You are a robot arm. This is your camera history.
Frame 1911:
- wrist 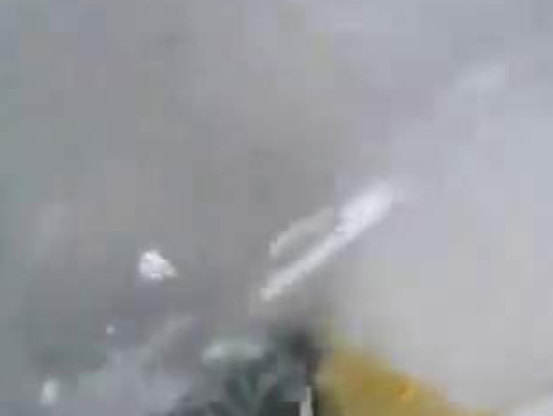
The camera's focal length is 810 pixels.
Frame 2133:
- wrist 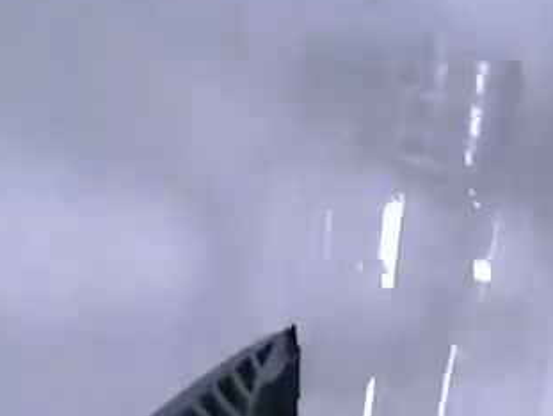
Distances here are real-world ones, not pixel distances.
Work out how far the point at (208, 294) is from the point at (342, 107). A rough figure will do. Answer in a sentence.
That's roughly 2 inches.
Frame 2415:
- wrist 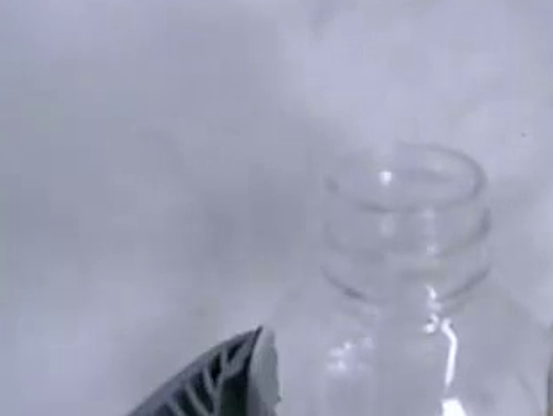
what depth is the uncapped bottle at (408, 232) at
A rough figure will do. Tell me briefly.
About 5 inches from the camera.
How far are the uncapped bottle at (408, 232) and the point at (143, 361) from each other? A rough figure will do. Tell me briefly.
Best guess: 2 inches.
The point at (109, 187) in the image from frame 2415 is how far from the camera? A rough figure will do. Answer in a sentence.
The depth is 6 inches.
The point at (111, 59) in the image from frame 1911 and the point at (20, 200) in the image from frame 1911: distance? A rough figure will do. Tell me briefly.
Straight line: 1 inch.
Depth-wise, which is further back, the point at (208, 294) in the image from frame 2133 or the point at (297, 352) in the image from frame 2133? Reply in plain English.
The point at (208, 294) in the image from frame 2133, by depth.
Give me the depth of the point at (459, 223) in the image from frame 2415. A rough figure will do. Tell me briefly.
About 5 inches from the camera.
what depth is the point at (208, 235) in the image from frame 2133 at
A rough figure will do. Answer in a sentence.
The depth is 6 inches.
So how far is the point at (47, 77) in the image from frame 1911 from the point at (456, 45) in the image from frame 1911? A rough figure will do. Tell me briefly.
~2 inches
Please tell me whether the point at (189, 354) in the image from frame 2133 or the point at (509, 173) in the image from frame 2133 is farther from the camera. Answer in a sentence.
The point at (189, 354) in the image from frame 2133 is further.
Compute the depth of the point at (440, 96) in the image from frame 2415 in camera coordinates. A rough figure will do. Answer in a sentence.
Its depth is about 5 inches.
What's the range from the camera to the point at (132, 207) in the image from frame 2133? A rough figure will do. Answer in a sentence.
It's roughly 6 inches from the lens.
